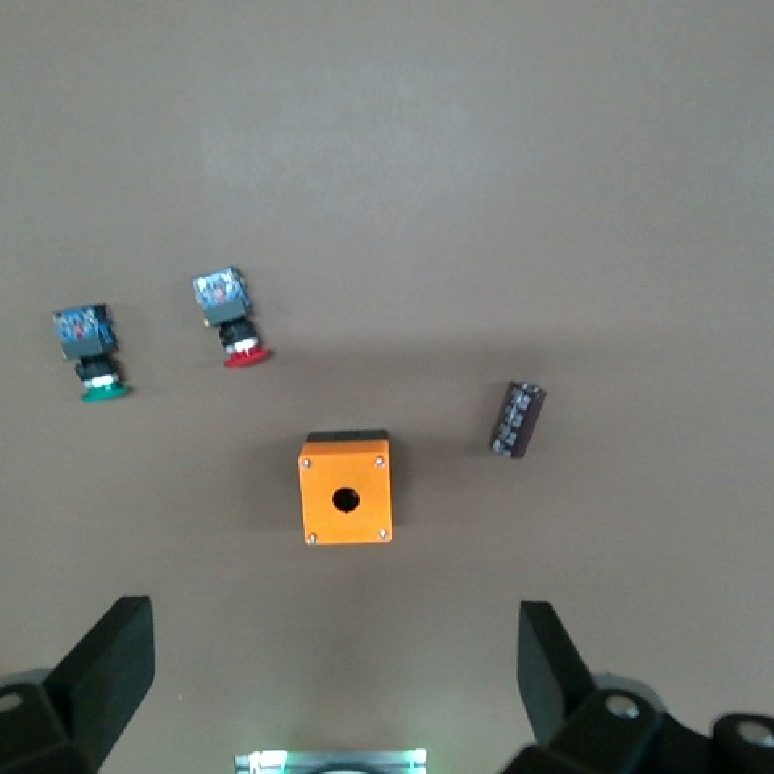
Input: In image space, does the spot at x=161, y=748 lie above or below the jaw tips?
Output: Below
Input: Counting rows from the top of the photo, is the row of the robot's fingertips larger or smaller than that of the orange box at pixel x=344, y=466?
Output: Larger
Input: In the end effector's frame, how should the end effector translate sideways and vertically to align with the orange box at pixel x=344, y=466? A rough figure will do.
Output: Left 2 centimeters, down 4 centimeters
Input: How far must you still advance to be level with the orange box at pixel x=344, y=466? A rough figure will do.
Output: Approx. 33 centimeters
